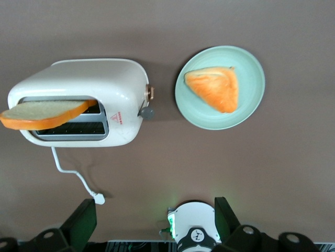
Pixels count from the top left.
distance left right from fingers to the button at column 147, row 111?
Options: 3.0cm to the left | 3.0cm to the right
3.0cm to the left

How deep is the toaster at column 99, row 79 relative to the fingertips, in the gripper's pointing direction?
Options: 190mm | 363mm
190mm

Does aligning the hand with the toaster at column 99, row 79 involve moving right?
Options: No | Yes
No

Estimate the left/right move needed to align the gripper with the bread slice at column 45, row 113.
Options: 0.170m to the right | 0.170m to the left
0.170m to the left

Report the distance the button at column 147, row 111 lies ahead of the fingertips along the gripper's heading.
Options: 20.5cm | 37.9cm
20.5cm

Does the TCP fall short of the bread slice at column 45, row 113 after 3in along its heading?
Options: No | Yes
Yes

